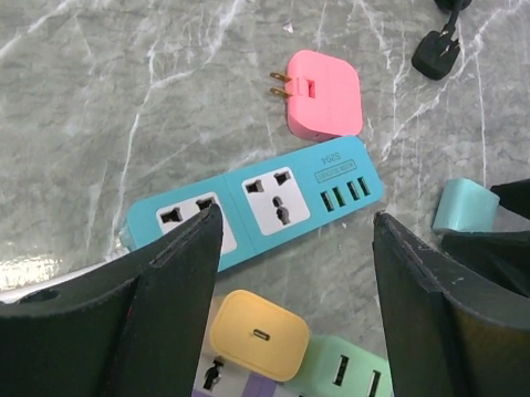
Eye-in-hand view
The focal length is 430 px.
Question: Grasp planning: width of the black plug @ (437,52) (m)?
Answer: approx. 0.035 meters

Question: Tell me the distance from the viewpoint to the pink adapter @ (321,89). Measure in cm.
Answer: approx. 31.3 centimeters

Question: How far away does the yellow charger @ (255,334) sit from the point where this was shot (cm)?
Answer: approx. 17.9 centimeters

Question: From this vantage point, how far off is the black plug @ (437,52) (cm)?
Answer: approx. 38.3 centimeters

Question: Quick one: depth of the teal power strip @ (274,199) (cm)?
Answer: approx. 25.6 centimeters

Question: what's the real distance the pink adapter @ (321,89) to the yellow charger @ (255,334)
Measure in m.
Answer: approx. 0.186 meters

